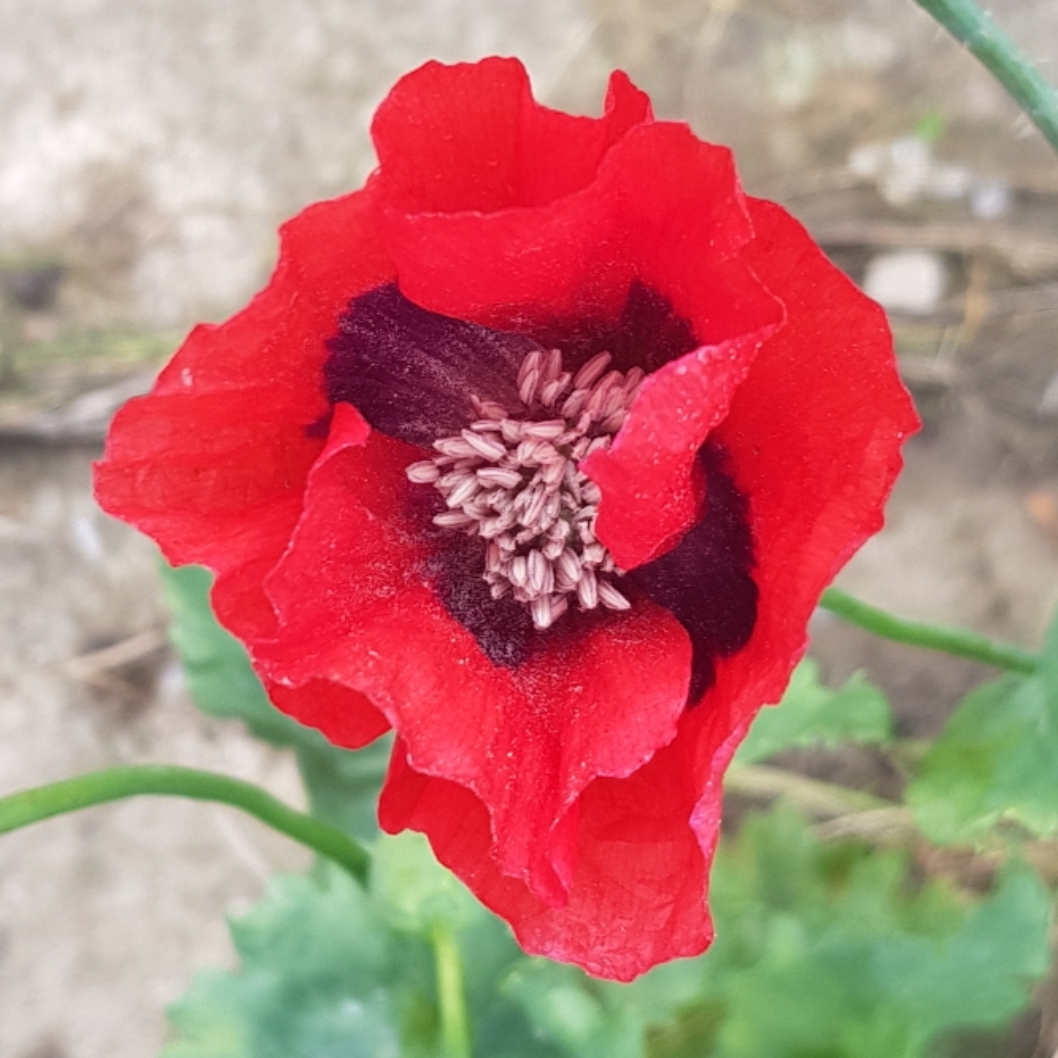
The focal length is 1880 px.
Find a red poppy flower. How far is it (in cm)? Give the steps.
Location: (529, 491)
Edges: (491, 59), (574, 961)
Span in pixels = sqrt((574 - 491)**2 + (961 - 59)**2) = 906 px
Physical span ~ 9.2 cm
Distance from the camera = focal length * physical span / span in pixels = 1880 * 9.2 / 906 = 19.1 cm
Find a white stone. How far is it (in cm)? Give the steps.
Location: (907, 281)
Edges: (864, 278), (946, 283)
Span in pixels = sqrt((946 - 864)**2 + (283 - 278)**2) = 82 px
Physical span ~ 1.6 cm
Distance from the camera = focal length * physical span / span in pixels = 1880 * 1.6 / 82 = 36.7 cm
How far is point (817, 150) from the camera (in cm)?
38.1
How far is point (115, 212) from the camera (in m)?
0.41
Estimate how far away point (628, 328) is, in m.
0.20
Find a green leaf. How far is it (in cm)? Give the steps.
Location: (852, 952)
Edges: (664, 968), (1046, 942)
Span in pixels = sqrt((1046 - 664)**2 + (968 - 942)**2) = 383 px
Physical span ~ 5.3 cm
Distance from the camera = focal length * physical span / span in pixels = 1880 * 5.3 / 383 = 26.0 cm
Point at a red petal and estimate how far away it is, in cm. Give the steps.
Location: (806, 448)
Edges: (772, 701), (810, 239)
Span in pixels = sqrt((810 - 772)**2 + (701 - 239)**2) = 464 px
Physical span ~ 4.4 cm
Distance from the camera = focal length * physical span / span in pixels = 1880 * 4.4 / 464 = 17.8 cm
